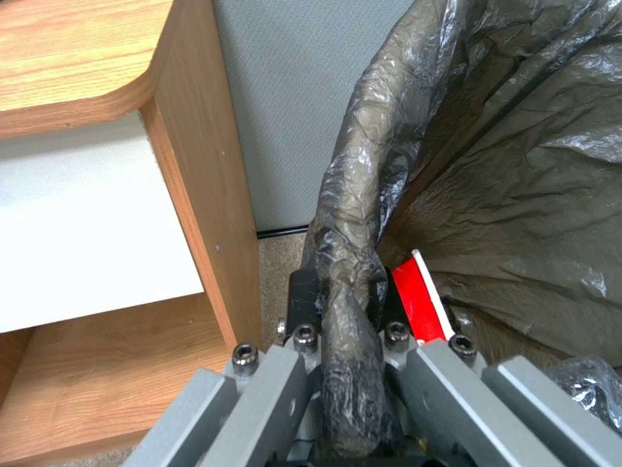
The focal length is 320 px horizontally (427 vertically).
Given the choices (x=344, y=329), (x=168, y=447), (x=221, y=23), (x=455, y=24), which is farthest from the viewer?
(x=221, y=23)

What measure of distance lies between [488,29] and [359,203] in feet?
0.357

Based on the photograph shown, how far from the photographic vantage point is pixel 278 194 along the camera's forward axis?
69.5 centimetres

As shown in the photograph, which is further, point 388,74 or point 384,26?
point 384,26

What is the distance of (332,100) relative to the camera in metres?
0.589

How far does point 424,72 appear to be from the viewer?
13.6 cm

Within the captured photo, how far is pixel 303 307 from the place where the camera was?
116mm

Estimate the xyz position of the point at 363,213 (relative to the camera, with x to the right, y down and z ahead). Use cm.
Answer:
(2.0, -0.7, 12.1)

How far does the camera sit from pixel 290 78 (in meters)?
0.558

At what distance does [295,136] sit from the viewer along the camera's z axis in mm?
621

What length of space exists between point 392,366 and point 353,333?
14 mm

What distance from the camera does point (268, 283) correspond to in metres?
0.657

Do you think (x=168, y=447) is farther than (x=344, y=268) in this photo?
No

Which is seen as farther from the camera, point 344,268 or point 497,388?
point 344,268

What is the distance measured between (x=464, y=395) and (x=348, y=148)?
80 mm

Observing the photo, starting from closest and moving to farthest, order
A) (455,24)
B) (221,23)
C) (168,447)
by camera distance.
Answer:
(168,447) → (455,24) → (221,23)

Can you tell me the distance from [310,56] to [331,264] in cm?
48.4

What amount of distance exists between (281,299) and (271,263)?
3.13 inches

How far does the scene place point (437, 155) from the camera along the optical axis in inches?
8.01

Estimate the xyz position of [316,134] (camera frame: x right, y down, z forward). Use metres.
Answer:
(0.013, -0.150, 0.625)

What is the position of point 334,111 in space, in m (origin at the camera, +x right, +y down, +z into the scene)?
(0.047, -0.178, 0.603)

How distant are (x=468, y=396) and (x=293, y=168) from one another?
1.996ft

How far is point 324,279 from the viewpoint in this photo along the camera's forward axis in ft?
0.387
